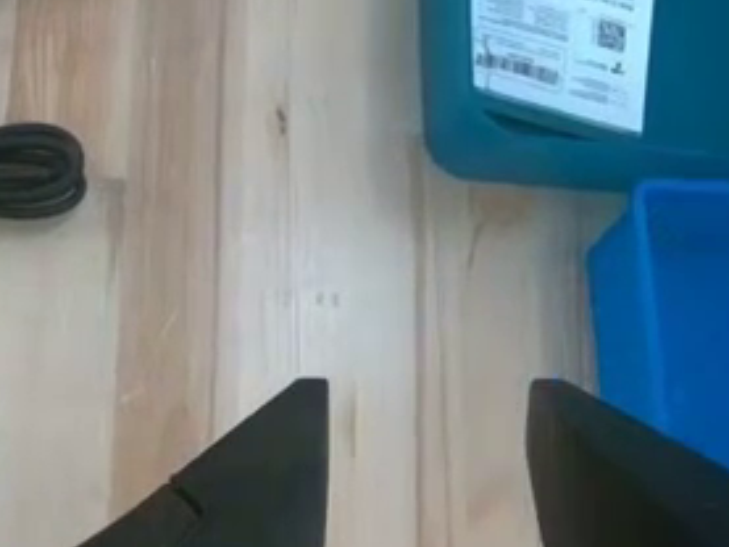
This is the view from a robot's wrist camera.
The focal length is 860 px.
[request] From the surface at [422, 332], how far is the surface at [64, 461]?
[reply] 14.1 centimeters
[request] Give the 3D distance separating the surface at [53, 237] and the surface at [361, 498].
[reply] 14.8 centimeters
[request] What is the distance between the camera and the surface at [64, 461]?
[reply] 29.3 centimeters
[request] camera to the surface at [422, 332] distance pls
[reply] 33.8 centimeters
